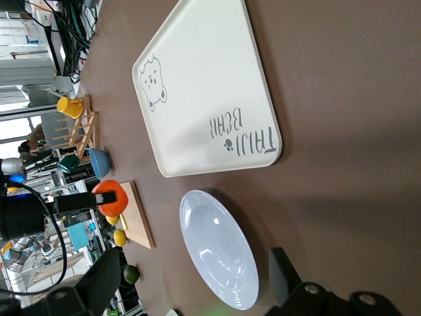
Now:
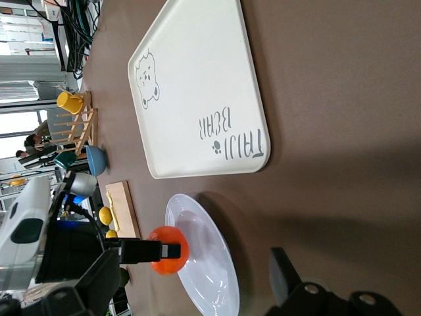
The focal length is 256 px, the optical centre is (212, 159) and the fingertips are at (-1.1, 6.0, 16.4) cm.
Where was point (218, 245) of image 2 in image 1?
[235, 235]
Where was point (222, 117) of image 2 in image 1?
[232, 117]
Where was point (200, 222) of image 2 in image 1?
[216, 215]
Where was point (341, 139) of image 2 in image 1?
[347, 133]
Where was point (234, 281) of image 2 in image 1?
[252, 266]
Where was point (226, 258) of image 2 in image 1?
[243, 246]
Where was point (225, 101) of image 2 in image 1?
[236, 102]
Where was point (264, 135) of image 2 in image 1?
[275, 133]
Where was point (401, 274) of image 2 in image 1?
[405, 246]
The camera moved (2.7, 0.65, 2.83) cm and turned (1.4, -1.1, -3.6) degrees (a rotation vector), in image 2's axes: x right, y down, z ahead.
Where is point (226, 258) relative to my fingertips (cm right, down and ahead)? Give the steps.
Same point in image 1: (243, 246)
Lens distortion: small
Corrected for the turn = (243, 246) rotated by (-1.4, 1.1, 3.6) degrees = (243, 255)
Disparity in x = 243 - 226 = 17 px
Pixels from centre = 243 - 212 = 31 px
Depth = (focal length * move right - pixels from centre * move ahead) / disparity = (256 * 2.7 - 31 * 2.83) / 17 = (691.2 - 87.73) / 17 = 603.47 / 17 = 35.5 cm
Right of the camera: about 2.0 cm
Down from the camera: about 13.9 cm
Offset = (right, down, depth) - fingertips = (2.0, 13.9, 35.5) - (-1.1, 6.0, 16.4) = (3.1, 7.9, 19.1) cm
Would the fingertips close on that exact spot? no
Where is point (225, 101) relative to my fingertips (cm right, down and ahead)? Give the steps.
Same point in image 1: (236, 102)
Lens distortion: small
Corrected for the turn = (236, 102) rotated by (-1.4, 1.1, 3.6) degrees = (244, 110)
Disparity in x = 244 - 225 = 19 px
Pixels from centre = 244 - 212 = 32 px
Depth = (focal length * move right - pixels from centre * move ahead) / disparity = (256 * 2.7 - 32 * 2.83) / 19 = (691.2 - 90.56) / 19 = 600.64 / 19 = 31.6 cm
Right of the camera = (x - centre x) * depth / focal length = (225 - 212) * 31.6 / 256 = 1.6 cm
Down from the camera = (y - centre y) * depth / focal length = (101 - 159) * 31.6 / 256 = -7.2 cm
Offset = (right, down, depth) - fingertips = (1.6, -7.2, 31.6) - (-1.1, 6.0, 16.4) = (2.7, -13.2, 15.2) cm
Would the fingertips close on that exact spot? no
